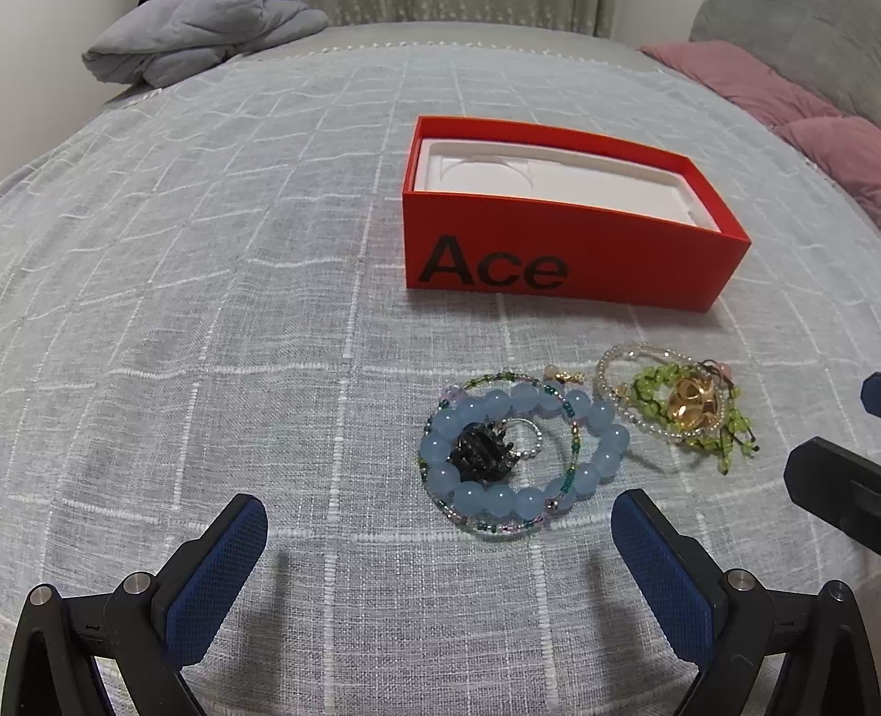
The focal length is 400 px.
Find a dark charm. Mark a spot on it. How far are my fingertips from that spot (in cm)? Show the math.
Where the fingertips would meet: at (440, 469), depth ~ 13.1 cm
Dark charm: at (482, 456), depth ~ 14.3 cm
Forward = object depth - fingertip depth = 14.3 - 13.1 = 1.2 cm
Right of the fingertips ~ 1.5 cm
Down from the fingertips ~ -0.1 cm
Distance = sqrt(forward**2 + right**2 + down**2) = sqrt(1.2**2 + 1.5**2 + (-0.1)**2) = 1.9 cm
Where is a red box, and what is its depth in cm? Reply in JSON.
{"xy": [463, 239], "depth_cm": 18.6}
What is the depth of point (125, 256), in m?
0.226
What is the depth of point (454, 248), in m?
0.190
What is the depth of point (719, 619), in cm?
5.1
